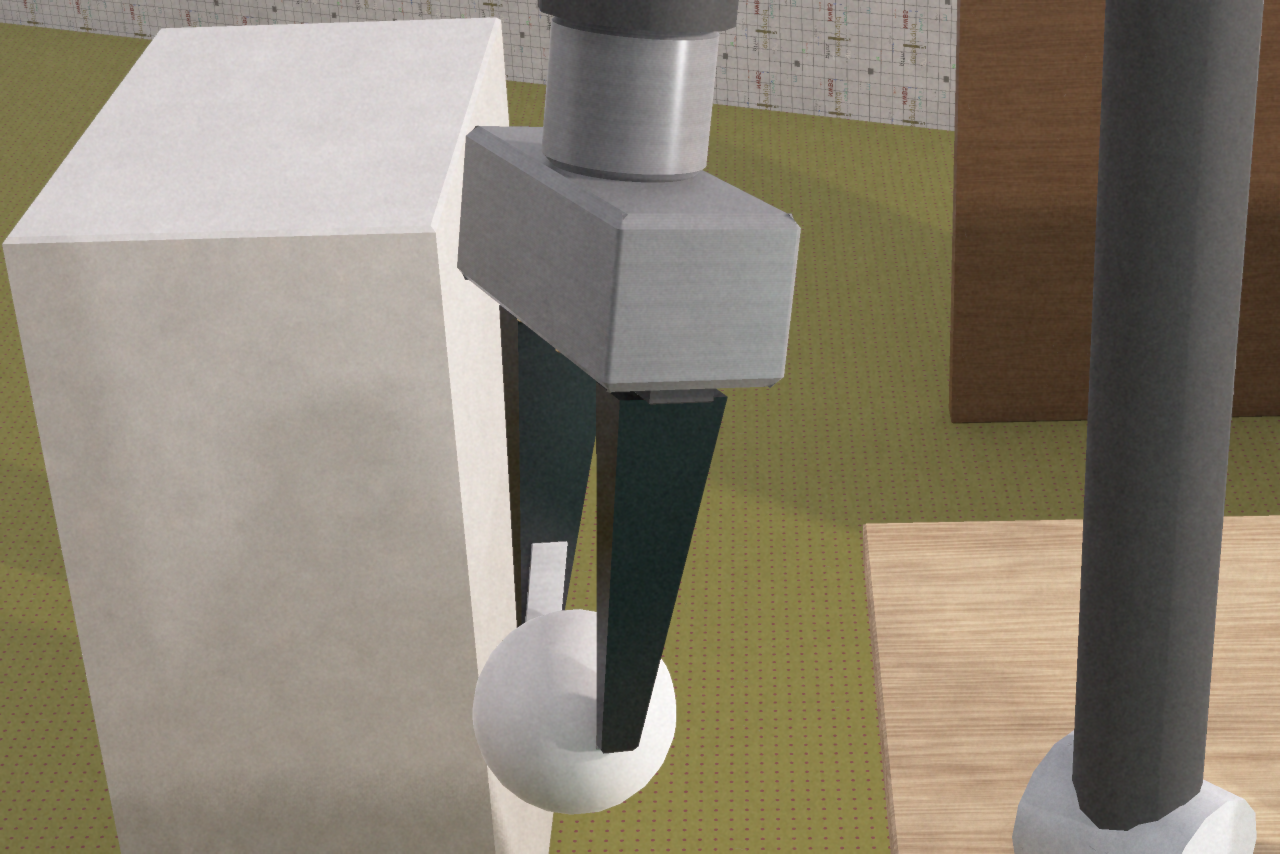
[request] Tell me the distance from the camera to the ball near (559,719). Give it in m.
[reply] 0.70
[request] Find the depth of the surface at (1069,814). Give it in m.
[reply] 1.03
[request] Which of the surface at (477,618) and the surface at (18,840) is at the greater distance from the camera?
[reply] surface at (18,840)
